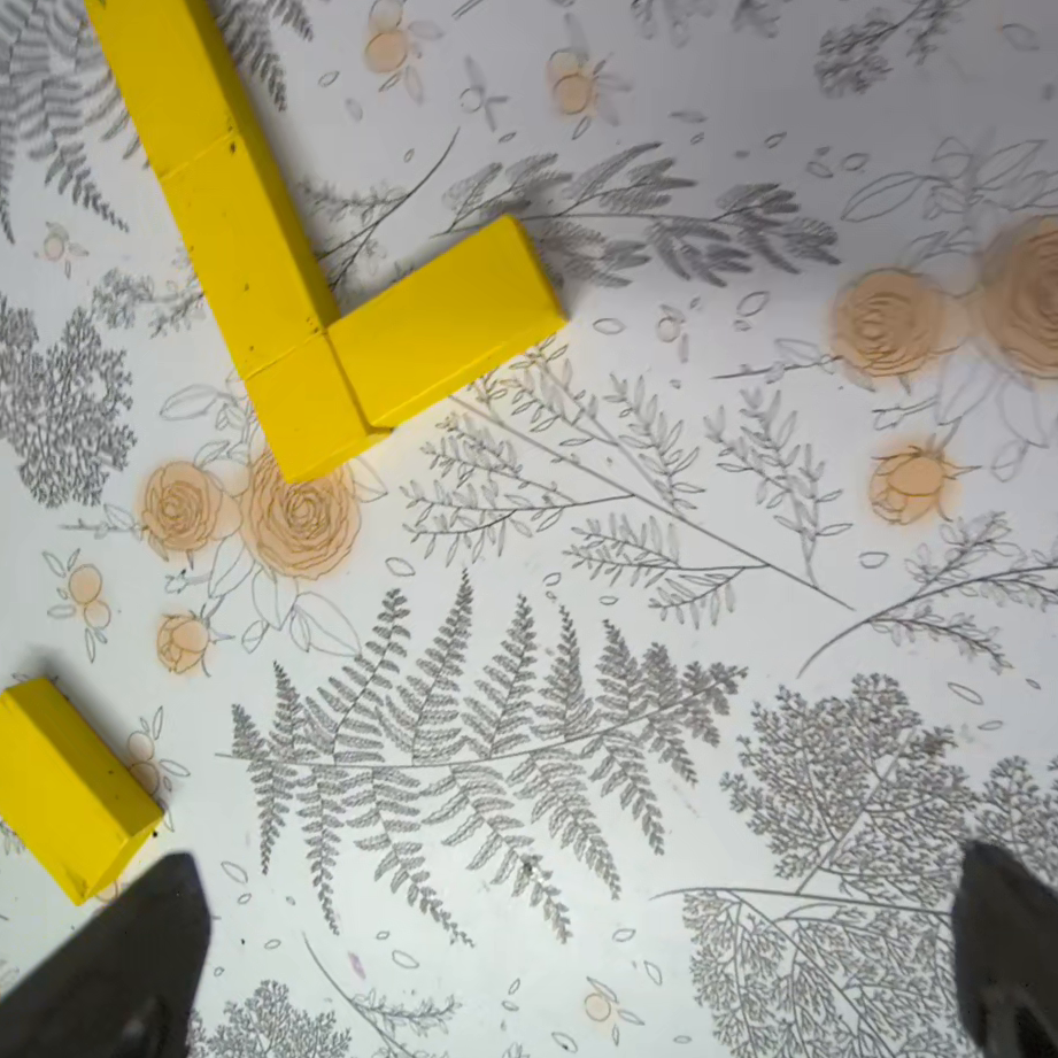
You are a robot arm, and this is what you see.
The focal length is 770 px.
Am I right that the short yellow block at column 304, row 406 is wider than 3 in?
no

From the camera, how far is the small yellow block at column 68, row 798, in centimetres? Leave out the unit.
24.0

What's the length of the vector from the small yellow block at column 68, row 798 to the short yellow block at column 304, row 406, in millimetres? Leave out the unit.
140

